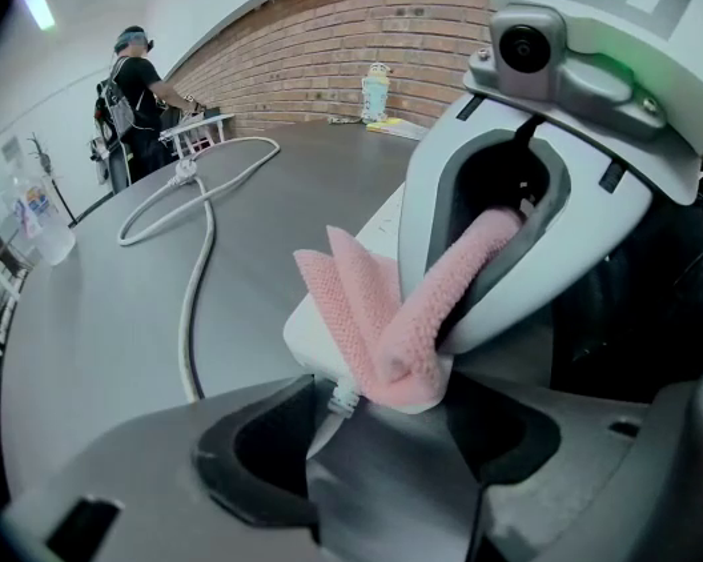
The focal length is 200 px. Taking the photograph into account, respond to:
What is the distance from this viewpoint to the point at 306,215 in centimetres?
21.6

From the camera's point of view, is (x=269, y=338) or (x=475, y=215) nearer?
(x=475, y=215)

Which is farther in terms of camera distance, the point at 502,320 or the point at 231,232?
the point at 231,232

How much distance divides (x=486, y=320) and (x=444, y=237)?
43 mm

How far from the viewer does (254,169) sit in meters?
0.314

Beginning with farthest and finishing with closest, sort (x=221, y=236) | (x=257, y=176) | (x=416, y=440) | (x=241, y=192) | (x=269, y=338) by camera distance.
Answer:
1. (x=257, y=176)
2. (x=241, y=192)
3. (x=221, y=236)
4. (x=269, y=338)
5. (x=416, y=440)

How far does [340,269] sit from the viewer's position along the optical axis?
0.375 ft

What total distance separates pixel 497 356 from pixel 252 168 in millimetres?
409

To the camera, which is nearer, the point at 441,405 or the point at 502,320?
the point at 502,320

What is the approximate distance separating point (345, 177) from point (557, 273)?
28.9 centimetres

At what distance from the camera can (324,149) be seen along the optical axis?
15.18 inches

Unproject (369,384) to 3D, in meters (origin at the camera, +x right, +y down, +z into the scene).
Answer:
(0.008, 0.049, 0.090)

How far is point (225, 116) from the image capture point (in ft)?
4.149

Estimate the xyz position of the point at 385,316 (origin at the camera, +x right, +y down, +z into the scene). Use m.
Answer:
(0.017, 0.018, 0.098)

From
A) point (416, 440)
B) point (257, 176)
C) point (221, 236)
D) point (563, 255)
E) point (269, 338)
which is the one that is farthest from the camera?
point (257, 176)

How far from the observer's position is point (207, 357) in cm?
11.6

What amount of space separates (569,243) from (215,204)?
34.1 centimetres

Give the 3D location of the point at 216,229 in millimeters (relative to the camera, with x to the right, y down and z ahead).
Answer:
(-150, -55, 203)

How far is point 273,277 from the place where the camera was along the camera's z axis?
0.519ft

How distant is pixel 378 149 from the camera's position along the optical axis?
0.397m

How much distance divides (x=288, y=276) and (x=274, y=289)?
0.050 ft

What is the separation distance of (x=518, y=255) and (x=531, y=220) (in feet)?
0.054

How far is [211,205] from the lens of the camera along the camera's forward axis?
23.9 cm
